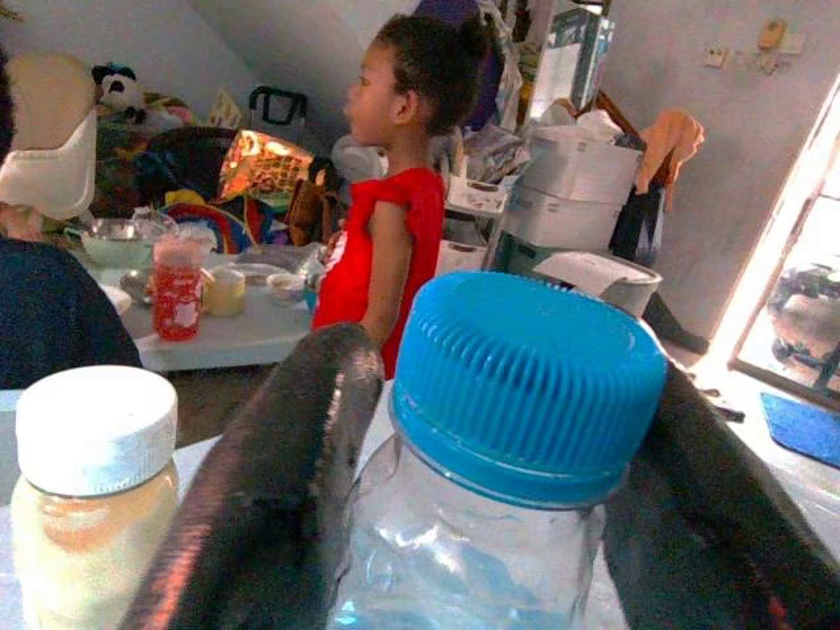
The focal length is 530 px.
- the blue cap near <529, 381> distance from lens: 0.057 metres
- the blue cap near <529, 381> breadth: 0.032 metres
